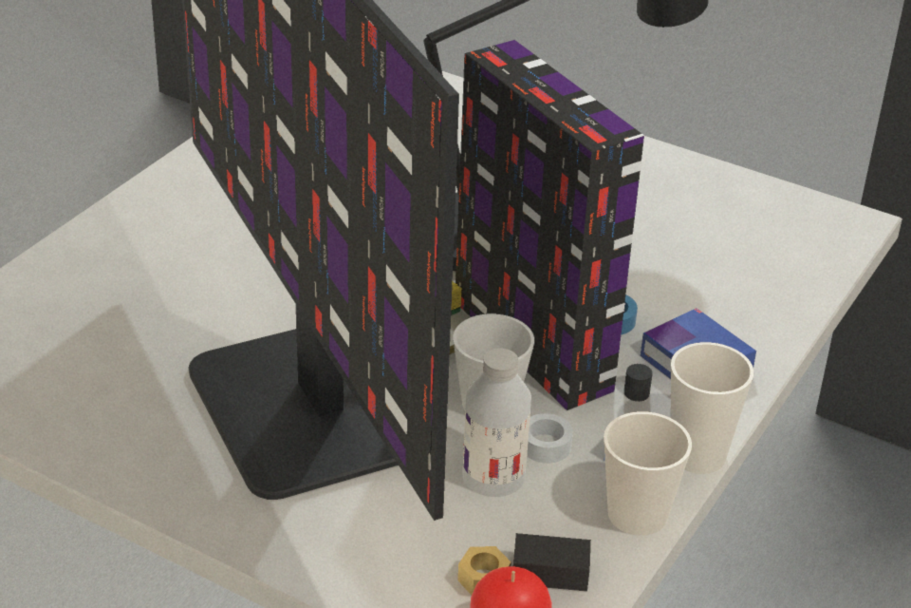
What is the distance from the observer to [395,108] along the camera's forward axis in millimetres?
1128

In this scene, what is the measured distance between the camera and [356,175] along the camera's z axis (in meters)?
1.237

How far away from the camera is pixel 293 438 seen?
150.6cm

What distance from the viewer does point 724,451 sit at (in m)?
1.490

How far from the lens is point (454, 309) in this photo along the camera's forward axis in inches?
66.12

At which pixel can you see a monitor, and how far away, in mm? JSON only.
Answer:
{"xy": [338, 236], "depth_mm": 1313}

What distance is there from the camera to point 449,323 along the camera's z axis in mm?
1149

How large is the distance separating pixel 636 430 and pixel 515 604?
225 mm

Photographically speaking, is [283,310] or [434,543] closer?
[434,543]

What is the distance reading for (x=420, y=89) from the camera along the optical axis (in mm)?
1076

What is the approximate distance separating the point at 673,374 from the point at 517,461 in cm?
15.8

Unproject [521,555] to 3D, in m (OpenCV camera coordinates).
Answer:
(0.055, 0.211, 1.371)

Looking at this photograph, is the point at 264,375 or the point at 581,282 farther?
the point at 264,375

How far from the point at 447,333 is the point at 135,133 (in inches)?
105.12

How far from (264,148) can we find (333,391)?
237mm

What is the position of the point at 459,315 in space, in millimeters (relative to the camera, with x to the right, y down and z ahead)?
(4, 12, 1681)

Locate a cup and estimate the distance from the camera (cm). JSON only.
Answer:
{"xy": [641, 487], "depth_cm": 138.9}

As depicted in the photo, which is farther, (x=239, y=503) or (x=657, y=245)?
(x=657, y=245)

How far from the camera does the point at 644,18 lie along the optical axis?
5.688 feet
